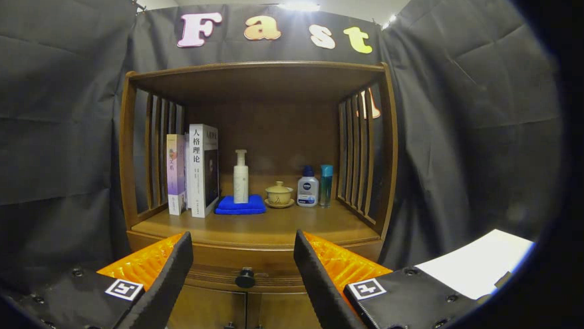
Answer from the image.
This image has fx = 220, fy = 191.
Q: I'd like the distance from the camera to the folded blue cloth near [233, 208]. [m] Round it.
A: 0.54
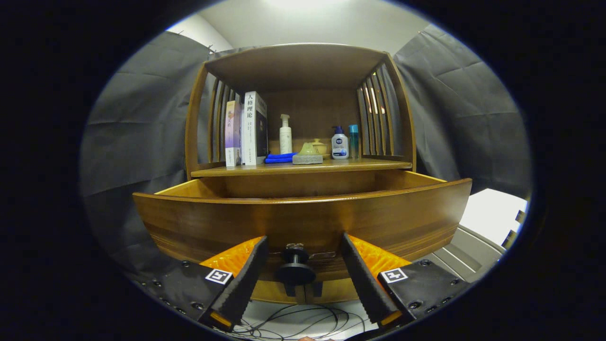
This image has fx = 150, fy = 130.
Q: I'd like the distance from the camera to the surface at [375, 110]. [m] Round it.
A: 0.46
